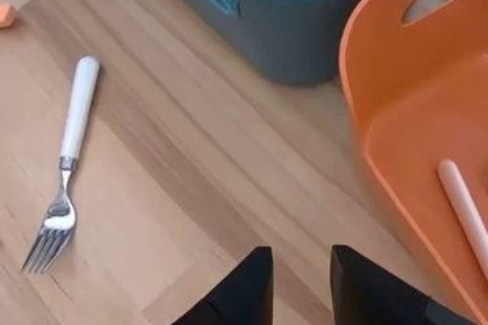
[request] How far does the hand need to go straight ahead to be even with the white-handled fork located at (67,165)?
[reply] Around 201 millimetres to go.
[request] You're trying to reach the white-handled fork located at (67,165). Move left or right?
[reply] Left for the white-handled fork located at (67,165).
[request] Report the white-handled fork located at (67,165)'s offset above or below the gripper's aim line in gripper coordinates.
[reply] You'd move 39 millimetres down.
